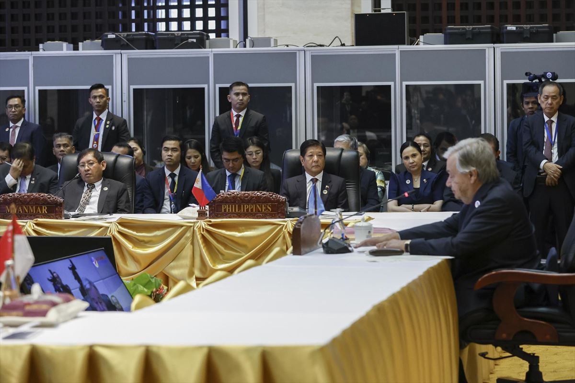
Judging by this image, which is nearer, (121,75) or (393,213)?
(393,213)

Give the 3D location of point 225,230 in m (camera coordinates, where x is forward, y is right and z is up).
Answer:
(7.52, -0.31, -0.20)

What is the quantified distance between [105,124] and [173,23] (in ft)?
19.1

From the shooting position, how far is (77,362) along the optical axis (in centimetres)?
250

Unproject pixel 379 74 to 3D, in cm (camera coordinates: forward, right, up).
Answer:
(1360, 83, 105)

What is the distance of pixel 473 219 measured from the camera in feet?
15.9

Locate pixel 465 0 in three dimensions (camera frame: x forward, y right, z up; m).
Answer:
(18.29, 2.16, 2.32)

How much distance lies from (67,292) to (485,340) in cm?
177

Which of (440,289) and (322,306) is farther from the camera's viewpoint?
(440,289)

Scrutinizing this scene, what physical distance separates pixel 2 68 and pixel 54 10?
429cm

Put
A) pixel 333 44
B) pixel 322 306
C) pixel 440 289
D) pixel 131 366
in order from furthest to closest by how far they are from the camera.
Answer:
pixel 333 44, pixel 440 289, pixel 322 306, pixel 131 366

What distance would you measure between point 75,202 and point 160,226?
1.74 meters

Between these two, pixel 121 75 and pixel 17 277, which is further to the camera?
pixel 121 75

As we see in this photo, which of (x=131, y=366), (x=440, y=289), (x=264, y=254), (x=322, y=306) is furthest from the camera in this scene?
(x=264, y=254)

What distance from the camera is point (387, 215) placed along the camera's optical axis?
7798 mm

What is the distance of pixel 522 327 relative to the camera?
479cm

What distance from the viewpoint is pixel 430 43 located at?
13.9 meters

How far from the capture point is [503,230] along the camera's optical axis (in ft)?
15.8

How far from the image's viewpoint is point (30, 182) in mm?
10147

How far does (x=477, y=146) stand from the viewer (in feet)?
16.5

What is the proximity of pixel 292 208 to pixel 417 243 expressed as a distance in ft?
11.6

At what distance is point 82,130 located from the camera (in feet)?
43.6

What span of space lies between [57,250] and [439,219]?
10.1 ft
